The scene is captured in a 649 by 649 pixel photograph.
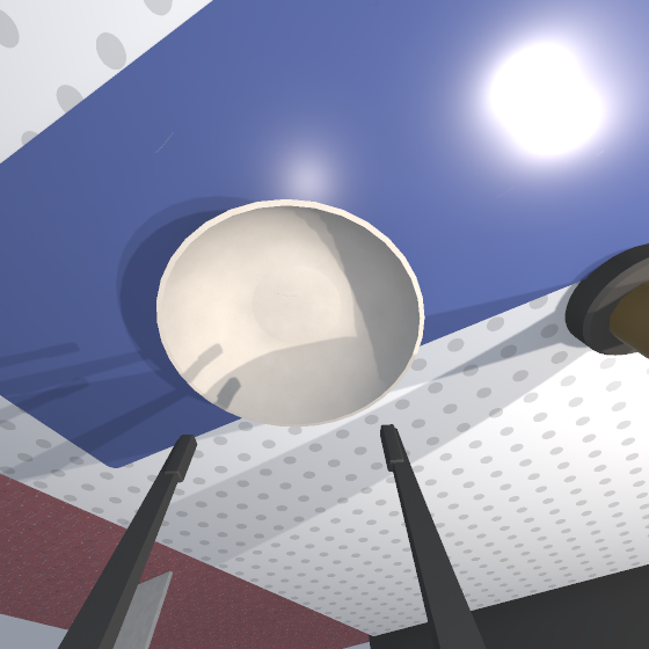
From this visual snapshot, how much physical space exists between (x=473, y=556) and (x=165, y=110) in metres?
0.679

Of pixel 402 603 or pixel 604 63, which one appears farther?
pixel 402 603

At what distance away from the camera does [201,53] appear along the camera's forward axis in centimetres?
15.4

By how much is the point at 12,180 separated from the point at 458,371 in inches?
13.96

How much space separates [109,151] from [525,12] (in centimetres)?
23.7

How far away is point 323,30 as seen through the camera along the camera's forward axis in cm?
15.2

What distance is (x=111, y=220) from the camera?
19.5cm

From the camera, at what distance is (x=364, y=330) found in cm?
23.4

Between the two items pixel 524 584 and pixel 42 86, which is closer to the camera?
pixel 42 86

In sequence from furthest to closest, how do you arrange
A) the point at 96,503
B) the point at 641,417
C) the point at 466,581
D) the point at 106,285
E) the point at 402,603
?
the point at 402,603, the point at 466,581, the point at 96,503, the point at 641,417, the point at 106,285

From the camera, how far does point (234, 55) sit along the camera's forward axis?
0.155m

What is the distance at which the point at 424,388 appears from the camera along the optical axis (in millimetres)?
287

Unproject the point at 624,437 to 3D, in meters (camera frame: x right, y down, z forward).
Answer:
(0.340, 0.128, 0.337)

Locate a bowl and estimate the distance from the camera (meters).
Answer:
(290, 313), 0.231 meters

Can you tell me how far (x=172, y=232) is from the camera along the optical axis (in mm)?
200

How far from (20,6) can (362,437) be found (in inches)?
14.89

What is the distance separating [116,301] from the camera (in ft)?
0.738

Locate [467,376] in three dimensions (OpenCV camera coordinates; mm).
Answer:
(135, 49, 280)
